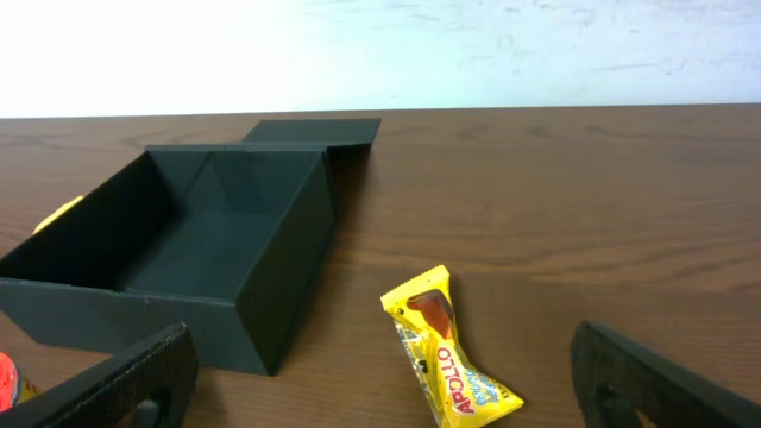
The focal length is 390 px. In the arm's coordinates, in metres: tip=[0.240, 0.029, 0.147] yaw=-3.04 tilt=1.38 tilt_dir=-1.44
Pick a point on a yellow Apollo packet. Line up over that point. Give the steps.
Yellow Apollo packet: at (446, 356)
Going straight down, the gripper lands: below the image
Gap right in the image: about 0.026 m
Gap up in the image: about 0.080 m
Image right, in the arm's axes = (cos(yaw), sin(yaw)) = (cos(-3.04), sin(-3.04)) = (-0.995, -0.101)
Image up, in the arm's axes = (-sin(yaw), cos(yaw)) = (0.101, -0.995)
Move = gap right * image right + gap up * image up = 0.026 * (-0.995, -0.101) + 0.080 * (0.101, -0.995) = (-0.018, -0.082) m
Target = tip + move = (0.240, 0.029) + (-0.018, -0.082) = (0.222, -0.053) m
Distance to move = sqrt((-0.018)^2 + (-0.082)^2) = 0.084 m
Lined up to begin with (within 0.02 m)? 0.084 >= 0.02, so no
